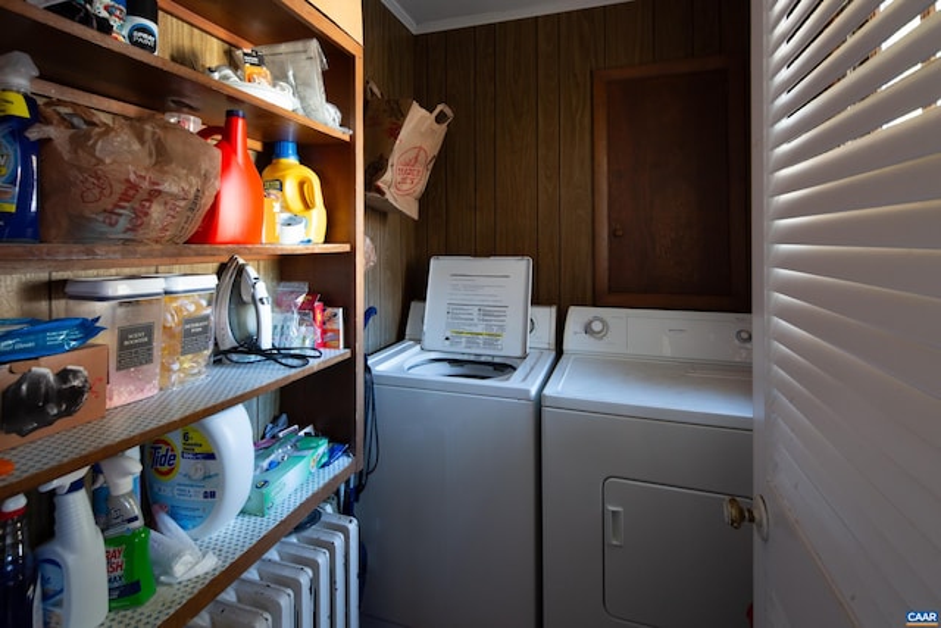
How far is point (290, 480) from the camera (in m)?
1.318
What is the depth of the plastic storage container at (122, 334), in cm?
94.7
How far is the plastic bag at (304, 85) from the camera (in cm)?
127.3
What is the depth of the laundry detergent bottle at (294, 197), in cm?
135.9
